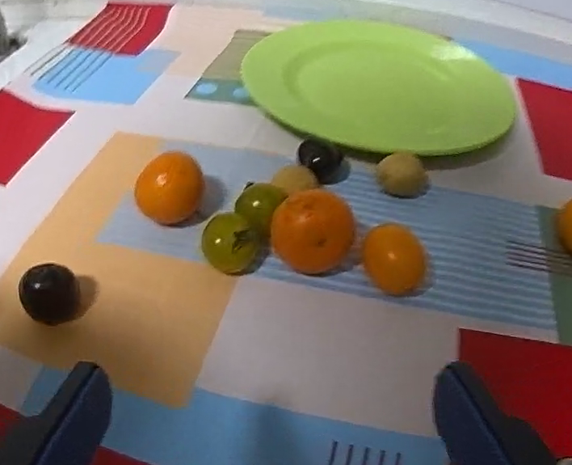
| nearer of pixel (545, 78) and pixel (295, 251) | pixel (295, 251) |
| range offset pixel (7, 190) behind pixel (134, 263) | 1.6 inches |
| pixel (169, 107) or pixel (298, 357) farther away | pixel (169, 107) |
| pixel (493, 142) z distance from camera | 13.7 inches |
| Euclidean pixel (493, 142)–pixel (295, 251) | 7.9 inches |
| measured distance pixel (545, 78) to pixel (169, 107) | 13.8 inches |
